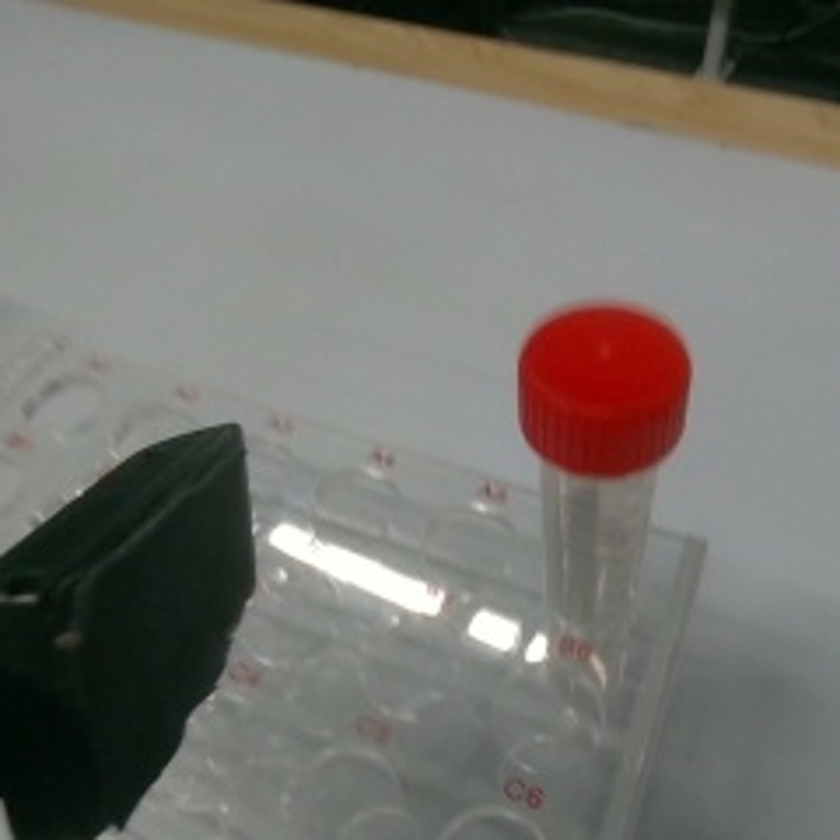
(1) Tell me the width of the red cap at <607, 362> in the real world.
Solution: I'd say 19 mm.
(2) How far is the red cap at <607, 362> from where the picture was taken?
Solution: 89 mm or so.
